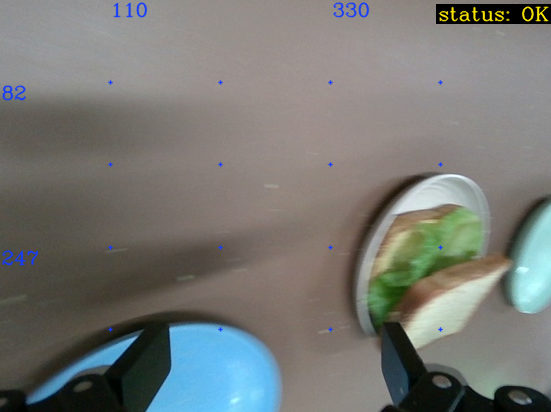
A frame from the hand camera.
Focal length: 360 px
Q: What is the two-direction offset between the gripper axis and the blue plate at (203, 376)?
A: 69 mm to the left, 98 mm down
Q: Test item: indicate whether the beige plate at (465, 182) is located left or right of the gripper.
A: right
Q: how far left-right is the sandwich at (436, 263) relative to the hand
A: 148 mm to the right
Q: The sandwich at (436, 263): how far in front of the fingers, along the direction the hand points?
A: 197 mm
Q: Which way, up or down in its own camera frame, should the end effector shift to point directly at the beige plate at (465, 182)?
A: up
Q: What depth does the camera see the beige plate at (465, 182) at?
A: 394 mm
